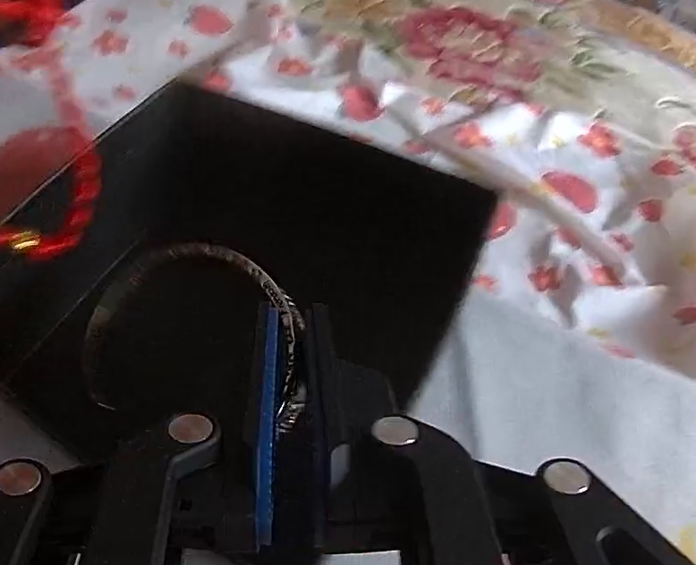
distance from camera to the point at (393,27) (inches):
35
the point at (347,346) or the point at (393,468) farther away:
point at (347,346)
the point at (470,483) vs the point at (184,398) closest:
point at (470,483)
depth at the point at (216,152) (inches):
8
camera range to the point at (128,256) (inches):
8
